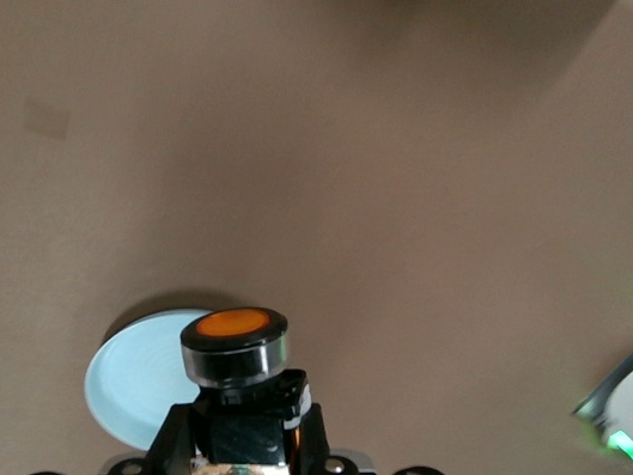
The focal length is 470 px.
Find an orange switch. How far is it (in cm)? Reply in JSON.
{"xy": [237, 342], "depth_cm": 14.5}
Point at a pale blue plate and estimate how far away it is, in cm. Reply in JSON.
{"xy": [134, 375], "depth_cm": 45.2}
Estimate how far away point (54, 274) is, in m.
0.390
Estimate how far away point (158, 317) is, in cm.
40.7
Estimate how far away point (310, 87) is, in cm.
34.0
